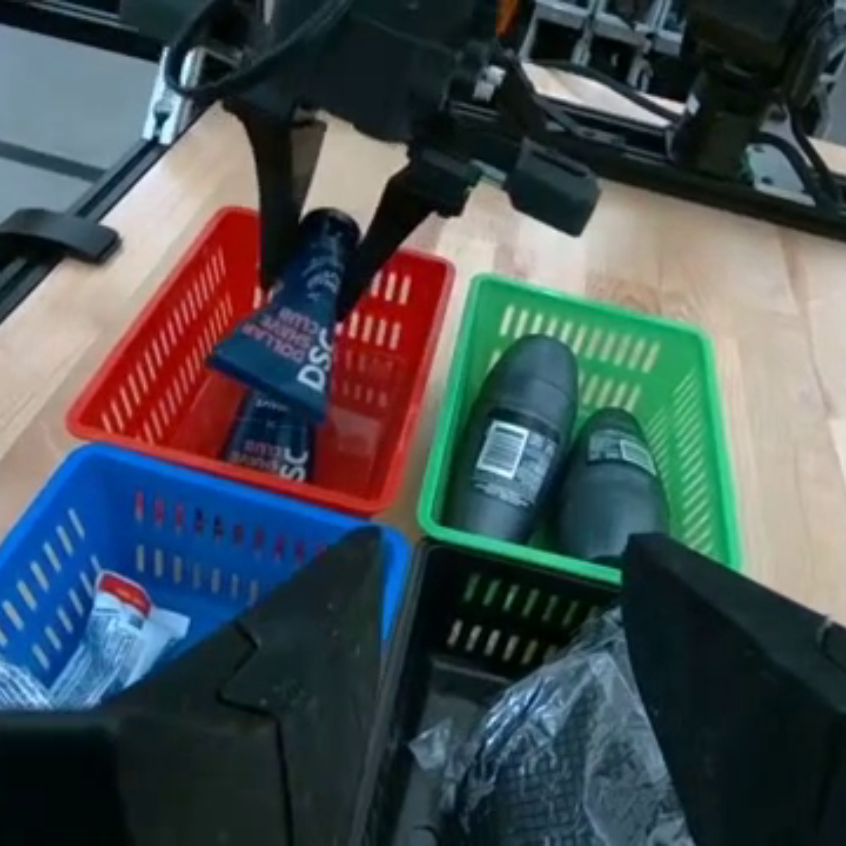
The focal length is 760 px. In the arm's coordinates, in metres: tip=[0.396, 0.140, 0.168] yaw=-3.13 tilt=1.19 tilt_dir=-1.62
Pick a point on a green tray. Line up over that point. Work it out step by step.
Green tray: at (682, 353)
Spot straight below the gripper: below the picture
Error right in the picture ≈ 0.123 m
Error up in the picture ≈ 0.212 m
Picture right, in the arm's axes = (cos(yaw), sin(yaw)) = (cos(-3.13), sin(-3.13)) = (-1.000, -0.012)
Picture up, in the arm's axes = (-sin(yaw), cos(yaw)) = (0.012, -1.000)
Move = error right · picture right + error up · picture up = 0.123 · (-1.000, -0.012) + 0.212 · (0.012, -1.000) = (-0.120, -0.213) m
New position = tip + move = (0.396, 0.140) + (-0.120, -0.213) = (0.276, -0.073) m
Distance to move = √((-0.120)² + (-0.213)²) = 0.244 m
Lined up before moving (within 0.02 m)? 0.244 ≥ 0.02, so no
